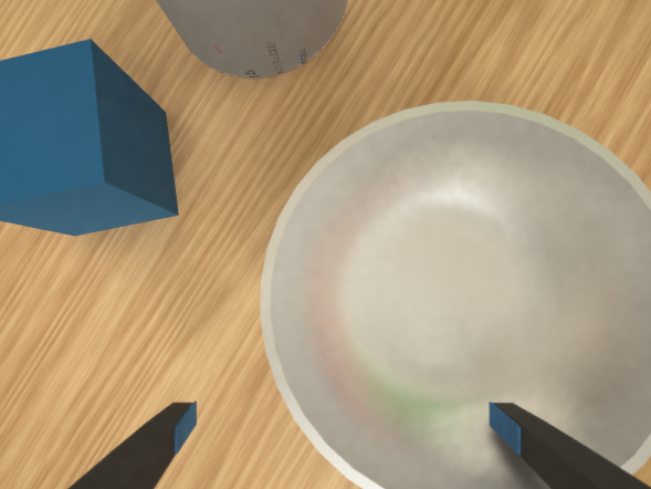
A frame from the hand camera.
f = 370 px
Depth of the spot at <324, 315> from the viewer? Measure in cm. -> 12.7 cm
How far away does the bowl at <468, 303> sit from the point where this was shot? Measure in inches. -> 5.1 in
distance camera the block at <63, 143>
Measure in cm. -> 10.4 cm
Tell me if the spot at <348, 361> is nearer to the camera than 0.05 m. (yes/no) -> no
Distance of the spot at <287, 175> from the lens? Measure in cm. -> 14.6 cm
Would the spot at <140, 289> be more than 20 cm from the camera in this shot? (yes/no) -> no
